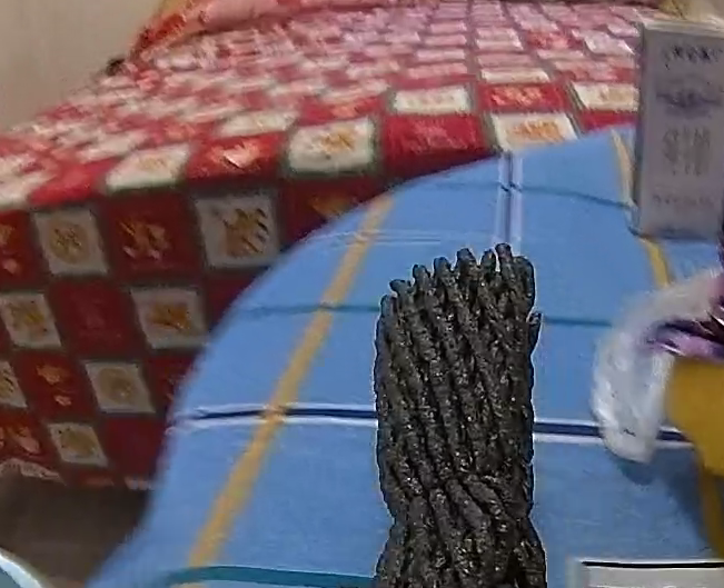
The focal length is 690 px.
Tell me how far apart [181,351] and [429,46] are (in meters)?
0.74

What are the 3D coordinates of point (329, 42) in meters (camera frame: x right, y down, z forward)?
(-0.076, -0.541, 1.402)

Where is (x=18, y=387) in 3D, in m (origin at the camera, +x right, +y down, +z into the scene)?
(-0.462, 0.104, 0.835)

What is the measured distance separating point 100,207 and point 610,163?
504mm

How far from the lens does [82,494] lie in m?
1.12

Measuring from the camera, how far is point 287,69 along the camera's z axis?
44.10 inches

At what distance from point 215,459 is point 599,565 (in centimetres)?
13.9

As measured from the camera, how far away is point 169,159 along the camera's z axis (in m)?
0.70

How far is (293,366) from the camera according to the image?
0.941ft

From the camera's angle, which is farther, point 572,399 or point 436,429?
point 572,399

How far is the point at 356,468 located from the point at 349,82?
76.7cm

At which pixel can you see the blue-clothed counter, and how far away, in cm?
(294,497), 21.7 cm

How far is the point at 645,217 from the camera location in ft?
1.26

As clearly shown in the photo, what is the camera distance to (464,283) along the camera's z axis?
18.1 centimetres

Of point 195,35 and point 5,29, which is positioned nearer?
point 195,35

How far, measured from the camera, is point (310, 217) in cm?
67.6

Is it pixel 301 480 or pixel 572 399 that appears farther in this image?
pixel 572 399

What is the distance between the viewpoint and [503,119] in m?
0.66
